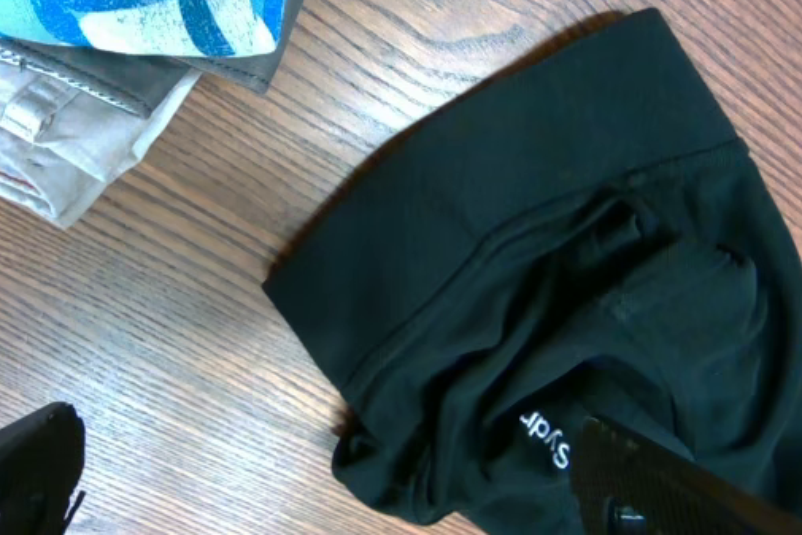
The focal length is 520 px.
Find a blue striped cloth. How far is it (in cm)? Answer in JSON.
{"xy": [189, 10], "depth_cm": 11.4}
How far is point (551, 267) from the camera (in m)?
0.213
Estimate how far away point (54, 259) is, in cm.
20.7
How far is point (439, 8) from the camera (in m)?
0.197
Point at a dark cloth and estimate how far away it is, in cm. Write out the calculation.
Location: (545, 278)
Endpoints: (354, 412), (792, 247)
Apparent size = √((792 - 354)² + (412 - 247)²) = 468 px
True size ≈ 18.4 cm
Distance from the camera = focal length × true size / apparent size = 520 × 18.4 / 468 = 20.4 cm
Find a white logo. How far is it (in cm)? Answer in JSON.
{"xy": [539, 429], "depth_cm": 20.4}
